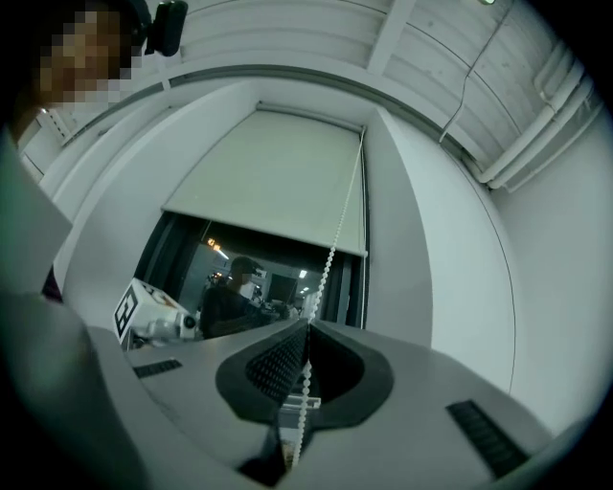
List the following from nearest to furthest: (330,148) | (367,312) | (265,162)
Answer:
(367,312)
(265,162)
(330,148)

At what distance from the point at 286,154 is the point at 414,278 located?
2.145 ft

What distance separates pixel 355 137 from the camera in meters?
0.78

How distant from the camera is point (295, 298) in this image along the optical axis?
0.42m

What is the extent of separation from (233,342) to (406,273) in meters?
0.35

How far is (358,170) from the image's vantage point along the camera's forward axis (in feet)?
2.08

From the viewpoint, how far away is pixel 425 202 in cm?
30.9

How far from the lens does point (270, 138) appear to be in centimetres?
61.4

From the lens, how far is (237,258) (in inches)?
17.16

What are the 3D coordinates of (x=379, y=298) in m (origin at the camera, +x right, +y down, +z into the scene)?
(0.200, 0.148, 0.362)

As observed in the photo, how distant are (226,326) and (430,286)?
0.51 meters

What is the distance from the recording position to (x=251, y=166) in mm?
519

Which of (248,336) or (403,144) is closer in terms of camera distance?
(248,336)

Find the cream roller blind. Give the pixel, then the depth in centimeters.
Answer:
(278,182), 50.8 centimeters

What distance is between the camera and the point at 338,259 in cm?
50.5

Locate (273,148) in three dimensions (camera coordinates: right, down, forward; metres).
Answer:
(-0.155, -0.440, 0.583)

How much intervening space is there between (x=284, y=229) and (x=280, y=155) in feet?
1.22

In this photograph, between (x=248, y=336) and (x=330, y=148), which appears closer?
(x=248, y=336)
